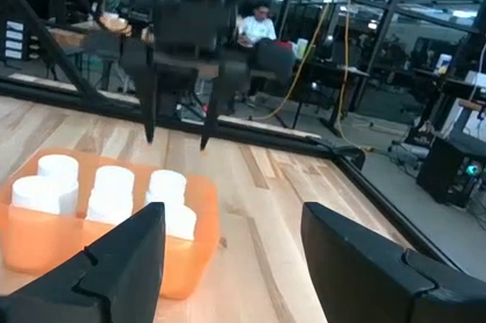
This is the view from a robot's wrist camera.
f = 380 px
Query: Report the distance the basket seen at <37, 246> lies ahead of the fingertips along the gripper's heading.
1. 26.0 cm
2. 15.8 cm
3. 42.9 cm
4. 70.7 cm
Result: 2.
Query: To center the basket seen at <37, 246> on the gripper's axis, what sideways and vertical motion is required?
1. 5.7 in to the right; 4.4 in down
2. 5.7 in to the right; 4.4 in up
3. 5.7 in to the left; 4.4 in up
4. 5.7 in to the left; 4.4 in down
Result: 4.
